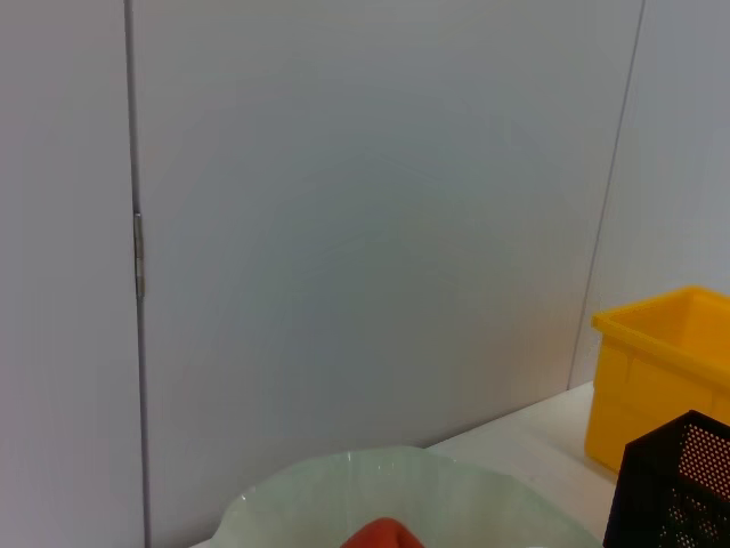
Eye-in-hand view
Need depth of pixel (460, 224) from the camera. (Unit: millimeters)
496 mm

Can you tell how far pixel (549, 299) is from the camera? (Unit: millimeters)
589 mm

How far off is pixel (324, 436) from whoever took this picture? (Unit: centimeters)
48.5 cm

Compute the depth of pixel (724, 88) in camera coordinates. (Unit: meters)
0.654 m

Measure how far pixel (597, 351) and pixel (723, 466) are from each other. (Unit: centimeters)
26.5 cm

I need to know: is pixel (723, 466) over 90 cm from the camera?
no

